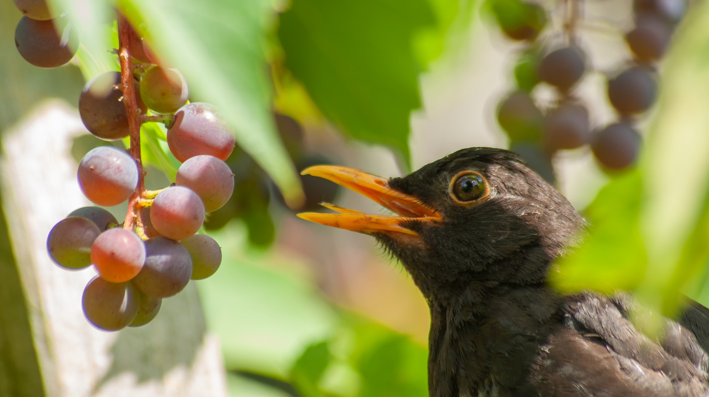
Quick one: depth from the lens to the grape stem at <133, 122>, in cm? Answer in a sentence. The depth of the grape stem at <133, 122> is 19.7 cm.
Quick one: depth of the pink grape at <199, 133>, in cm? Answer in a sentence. The depth of the pink grape at <199, 133> is 20.1 cm.
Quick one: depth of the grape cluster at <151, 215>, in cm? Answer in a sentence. The depth of the grape cluster at <151, 215> is 19.3 cm.
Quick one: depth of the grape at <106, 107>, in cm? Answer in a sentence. The depth of the grape at <106, 107> is 20.1 cm.
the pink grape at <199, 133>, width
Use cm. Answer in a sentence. For the pink grape at <199, 133>, the width is 1.3 cm.
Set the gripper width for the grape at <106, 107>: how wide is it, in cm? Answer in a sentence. Width-wise, the grape at <106, 107> comes in at 1.3 cm.
